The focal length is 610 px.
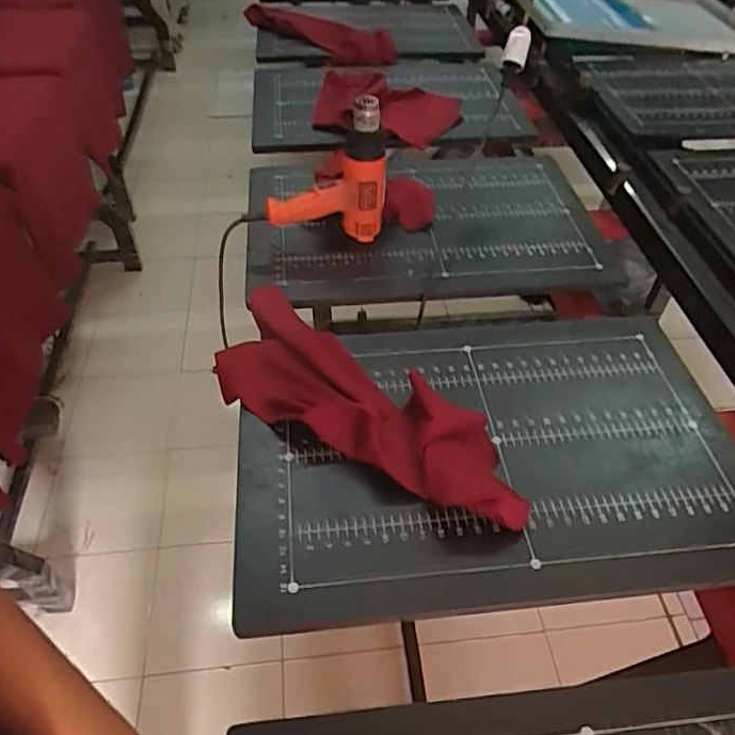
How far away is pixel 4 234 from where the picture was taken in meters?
1.32

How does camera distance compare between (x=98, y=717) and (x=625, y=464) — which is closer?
(x=98, y=717)

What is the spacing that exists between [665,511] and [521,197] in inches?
26.81

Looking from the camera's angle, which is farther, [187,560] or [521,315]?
[187,560]

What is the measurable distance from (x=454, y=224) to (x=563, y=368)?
397 millimetres

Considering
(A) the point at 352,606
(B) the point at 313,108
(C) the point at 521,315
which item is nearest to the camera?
(A) the point at 352,606

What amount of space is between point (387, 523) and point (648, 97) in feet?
4.26

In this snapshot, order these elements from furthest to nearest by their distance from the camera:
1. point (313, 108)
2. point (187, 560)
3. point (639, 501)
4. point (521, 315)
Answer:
point (187, 560) → point (313, 108) → point (521, 315) → point (639, 501)

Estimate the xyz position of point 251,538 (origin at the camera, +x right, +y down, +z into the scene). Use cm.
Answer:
(-12.4, 18.2, 64.3)

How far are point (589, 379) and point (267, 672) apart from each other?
1052 millimetres

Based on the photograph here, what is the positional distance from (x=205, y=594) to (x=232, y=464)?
39.3 centimetres

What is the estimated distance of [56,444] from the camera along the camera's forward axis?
188.6cm

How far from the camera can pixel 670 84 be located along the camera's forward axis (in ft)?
4.82

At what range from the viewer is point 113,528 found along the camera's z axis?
1.71 meters

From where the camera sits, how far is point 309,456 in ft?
2.39

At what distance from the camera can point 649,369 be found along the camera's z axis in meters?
0.83

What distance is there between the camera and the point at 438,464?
2.256 feet

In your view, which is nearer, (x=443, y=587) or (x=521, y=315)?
(x=443, y=587)

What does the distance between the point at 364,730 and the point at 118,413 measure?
5.561ft

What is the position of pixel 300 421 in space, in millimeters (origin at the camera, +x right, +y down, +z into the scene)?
(-82, 66, 736)

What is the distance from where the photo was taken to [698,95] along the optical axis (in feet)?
4.88

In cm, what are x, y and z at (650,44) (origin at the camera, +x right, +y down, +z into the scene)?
(72.6, -82.9, 157.1)

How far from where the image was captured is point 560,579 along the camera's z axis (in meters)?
0.62
